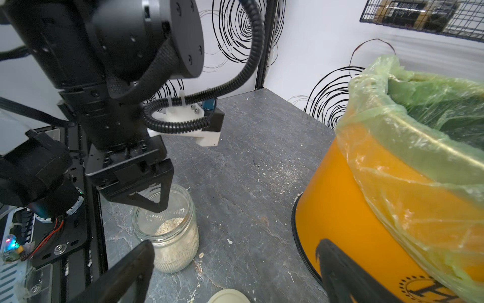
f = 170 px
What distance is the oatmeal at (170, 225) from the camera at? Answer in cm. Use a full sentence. From where the picture was taken, the oatmeal at (170, 225) is about 22.5cm away.
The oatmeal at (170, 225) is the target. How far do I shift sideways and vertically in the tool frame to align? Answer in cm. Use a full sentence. It's 9.0cm to the left and 9.5cm down in the gripper's frame.
